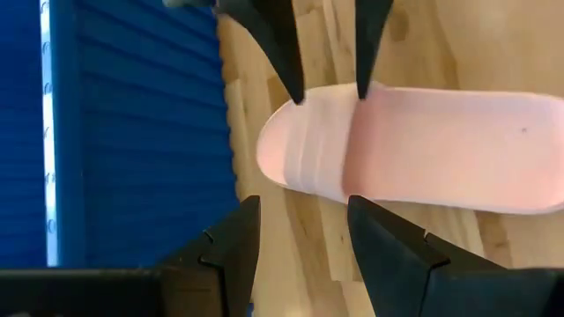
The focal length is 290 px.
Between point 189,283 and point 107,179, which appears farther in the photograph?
point 107,179

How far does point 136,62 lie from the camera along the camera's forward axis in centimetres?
26.9

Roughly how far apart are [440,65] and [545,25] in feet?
0.203

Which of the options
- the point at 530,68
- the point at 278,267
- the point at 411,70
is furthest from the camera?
the point at 278,267

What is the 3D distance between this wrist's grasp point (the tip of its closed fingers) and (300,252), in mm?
197

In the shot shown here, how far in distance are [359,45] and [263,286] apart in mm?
271

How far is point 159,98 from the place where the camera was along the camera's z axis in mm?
284

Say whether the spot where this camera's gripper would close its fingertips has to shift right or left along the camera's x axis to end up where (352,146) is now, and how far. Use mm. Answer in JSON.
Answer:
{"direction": "right", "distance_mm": 42}

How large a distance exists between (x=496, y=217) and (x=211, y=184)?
25.9 centimetres

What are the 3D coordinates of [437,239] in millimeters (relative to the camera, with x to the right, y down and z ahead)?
(39, 20, 71)

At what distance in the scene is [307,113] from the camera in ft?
0.802

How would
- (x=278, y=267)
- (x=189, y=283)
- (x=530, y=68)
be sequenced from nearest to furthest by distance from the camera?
1. (x=189, y=283)
2. (x=530, y=68)
3. (x=278, y=267)

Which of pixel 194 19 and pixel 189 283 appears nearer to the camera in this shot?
pixel 189 283

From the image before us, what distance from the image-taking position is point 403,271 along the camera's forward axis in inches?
2.69

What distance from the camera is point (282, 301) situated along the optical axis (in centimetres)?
30.3

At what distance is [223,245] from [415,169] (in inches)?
7.03

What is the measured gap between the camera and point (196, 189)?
0.299 m

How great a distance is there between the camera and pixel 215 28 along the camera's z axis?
0.382 m

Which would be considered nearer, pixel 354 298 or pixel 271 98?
pixel 354 298

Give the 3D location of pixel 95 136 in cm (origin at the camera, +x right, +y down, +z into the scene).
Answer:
(-14.9, -1.9, 22.4)

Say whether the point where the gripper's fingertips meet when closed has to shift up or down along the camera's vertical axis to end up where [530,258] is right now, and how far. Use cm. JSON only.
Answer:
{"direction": "down", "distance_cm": 4.5}

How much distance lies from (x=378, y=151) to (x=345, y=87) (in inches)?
2.22

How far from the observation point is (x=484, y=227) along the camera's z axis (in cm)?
20.0

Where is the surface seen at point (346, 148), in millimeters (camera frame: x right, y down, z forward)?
(46, -9, 212)

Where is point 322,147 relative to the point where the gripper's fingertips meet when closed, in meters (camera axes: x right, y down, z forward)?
(0.020, -0.030, 0.114)

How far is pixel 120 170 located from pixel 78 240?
0.211 feet

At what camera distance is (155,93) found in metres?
0.281
